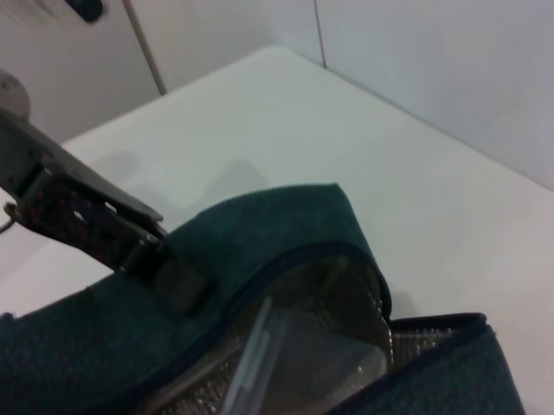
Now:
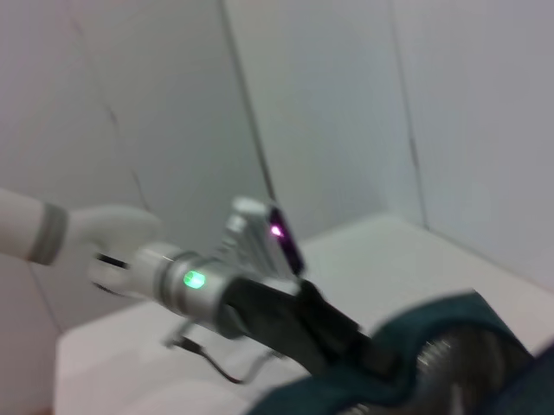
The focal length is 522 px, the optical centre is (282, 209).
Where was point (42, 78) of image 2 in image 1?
out of view
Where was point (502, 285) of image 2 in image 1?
[427, 149]
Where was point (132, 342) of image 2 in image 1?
out of view
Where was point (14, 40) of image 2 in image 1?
out of view
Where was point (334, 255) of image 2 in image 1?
[216, 114]
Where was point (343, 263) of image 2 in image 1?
[227, 126]
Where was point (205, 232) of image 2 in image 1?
[53, 72]
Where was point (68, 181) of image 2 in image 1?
out of view
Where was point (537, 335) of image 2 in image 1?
[474, 221]
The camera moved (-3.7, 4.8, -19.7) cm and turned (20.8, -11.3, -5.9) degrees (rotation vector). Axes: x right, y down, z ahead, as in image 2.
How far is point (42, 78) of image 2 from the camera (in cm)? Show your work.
In image 1: out of view, so can't triangulate
Estimated depth: about 133.6 cm
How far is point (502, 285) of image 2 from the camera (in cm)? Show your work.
In image 1: (427, 149)
Lens distortion: small
Without the rotation = (427, 149) rotated by (-20.8, 11.3, 5.9) degrees = (549, 368)
Disparity in y = 368 - 285 = 83 px
Pixels from centre = 368 - 209 = 159 px
Depth = (focal length * move down - pixels from centre * move ahead) / disparity = (522 * 4.8 - 159 * (-19.7)) / 83 = (2505.6 - (-3132.3)) / 83 = 5637.9 / 83 = 67.9 cm
